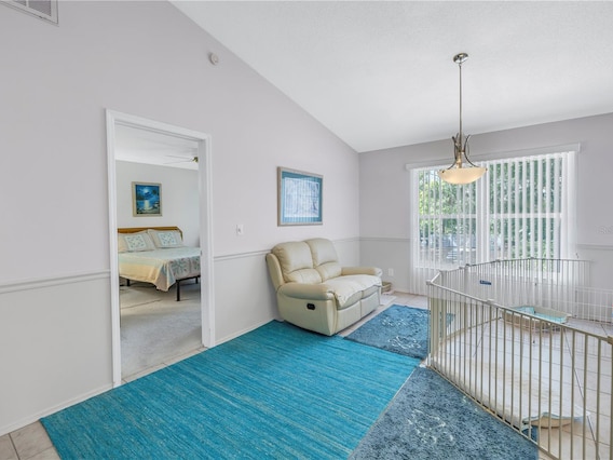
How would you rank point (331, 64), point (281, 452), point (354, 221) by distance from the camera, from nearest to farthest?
point (281, 452) < point (331, 64) < point (354, 221)

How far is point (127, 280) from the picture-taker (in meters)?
5.98

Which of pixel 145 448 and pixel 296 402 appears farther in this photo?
pixel 296 402

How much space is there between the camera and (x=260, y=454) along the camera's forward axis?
1.74m

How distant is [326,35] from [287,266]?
243 cm

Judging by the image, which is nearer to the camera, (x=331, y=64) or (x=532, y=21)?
(x=532, y=21)

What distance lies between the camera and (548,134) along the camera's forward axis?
4178 millimetres

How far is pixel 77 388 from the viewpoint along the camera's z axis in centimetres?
218

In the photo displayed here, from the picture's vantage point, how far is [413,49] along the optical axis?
9.62 ft

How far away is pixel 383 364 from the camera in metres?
2.79

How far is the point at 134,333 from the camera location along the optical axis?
344 cm

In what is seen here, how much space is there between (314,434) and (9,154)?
8.47 feet

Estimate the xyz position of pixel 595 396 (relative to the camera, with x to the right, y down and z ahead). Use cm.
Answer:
(213, 124, 239)

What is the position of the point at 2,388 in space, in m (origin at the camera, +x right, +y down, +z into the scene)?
(-1.92, 1.00, 1.86)

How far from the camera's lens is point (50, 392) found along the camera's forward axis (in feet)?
6.75

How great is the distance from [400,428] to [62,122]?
3.05m

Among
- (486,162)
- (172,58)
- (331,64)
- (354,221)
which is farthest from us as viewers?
(354,221)

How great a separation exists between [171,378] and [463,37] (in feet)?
12.5

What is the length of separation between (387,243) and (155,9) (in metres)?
4.54

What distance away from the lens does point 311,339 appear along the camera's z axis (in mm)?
3322

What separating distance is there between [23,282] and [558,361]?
4323mm

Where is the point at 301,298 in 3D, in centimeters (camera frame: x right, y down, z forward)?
(-6, 77, 346)

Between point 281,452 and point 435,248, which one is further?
point 435,248
